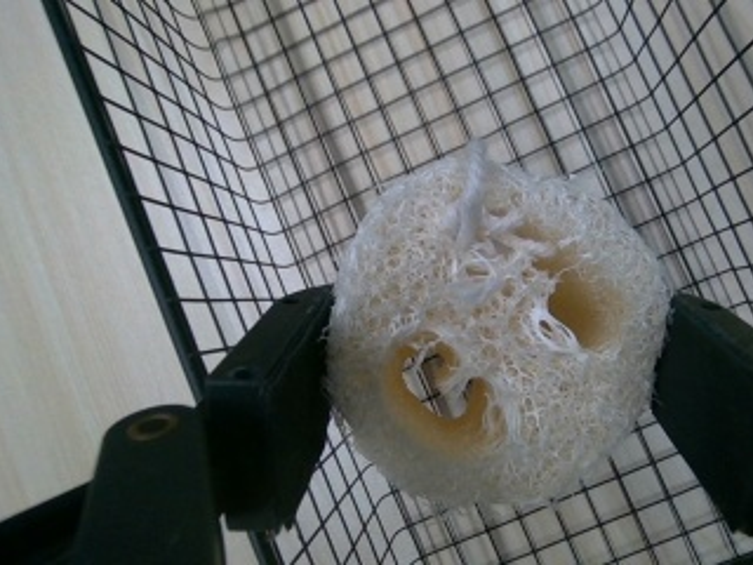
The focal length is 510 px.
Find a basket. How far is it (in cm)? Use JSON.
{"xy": [267, 104], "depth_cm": 19.7}
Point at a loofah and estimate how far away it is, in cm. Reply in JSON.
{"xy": [502, 295], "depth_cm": 7.3}
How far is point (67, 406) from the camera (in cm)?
20.2
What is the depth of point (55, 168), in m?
0.20
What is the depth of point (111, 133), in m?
0.12
